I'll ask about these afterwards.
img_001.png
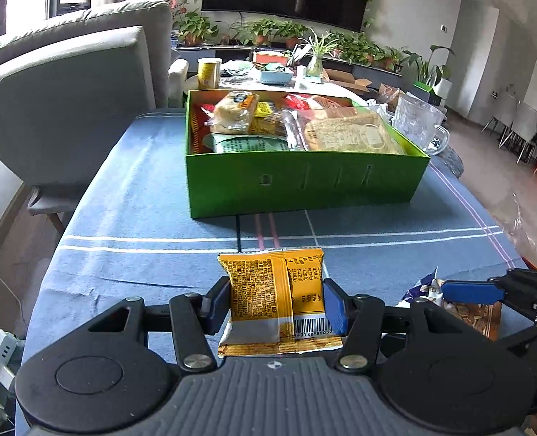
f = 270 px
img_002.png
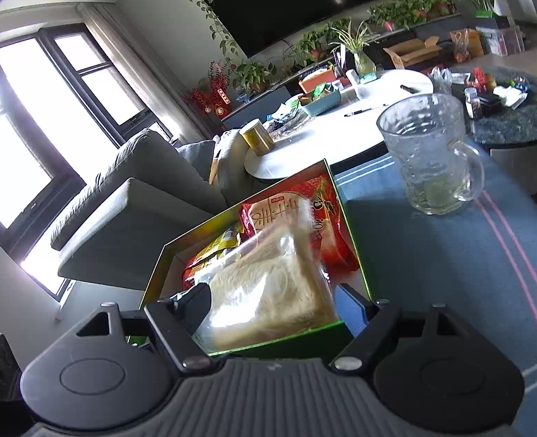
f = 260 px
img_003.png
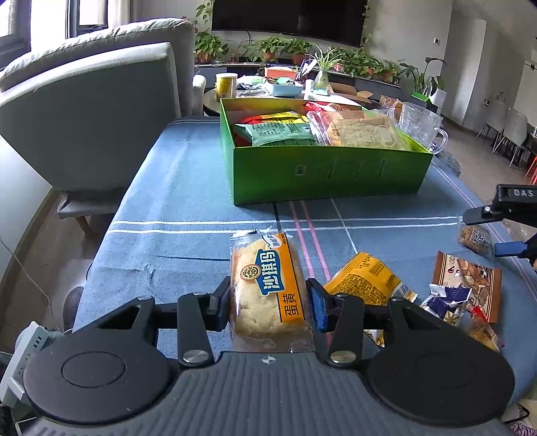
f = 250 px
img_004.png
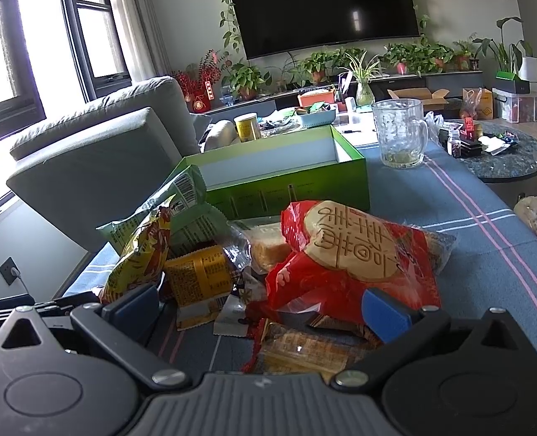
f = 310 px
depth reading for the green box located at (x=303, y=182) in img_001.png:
247 millimetres
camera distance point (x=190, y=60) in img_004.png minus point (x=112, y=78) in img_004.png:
465 millimetres
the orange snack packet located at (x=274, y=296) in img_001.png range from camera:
129 millimetres
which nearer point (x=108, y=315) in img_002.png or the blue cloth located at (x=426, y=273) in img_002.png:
Point (x=108, y=315) in img_002.png
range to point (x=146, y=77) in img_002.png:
1797 millimetres
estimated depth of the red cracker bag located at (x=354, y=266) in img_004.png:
179 millimetres
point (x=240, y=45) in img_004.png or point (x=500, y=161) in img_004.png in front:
Point (x=500, y=161) in img_004.png
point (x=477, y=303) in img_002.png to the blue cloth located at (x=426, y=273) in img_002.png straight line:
54 millimetres
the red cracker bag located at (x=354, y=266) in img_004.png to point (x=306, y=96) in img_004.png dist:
1293 millimetres
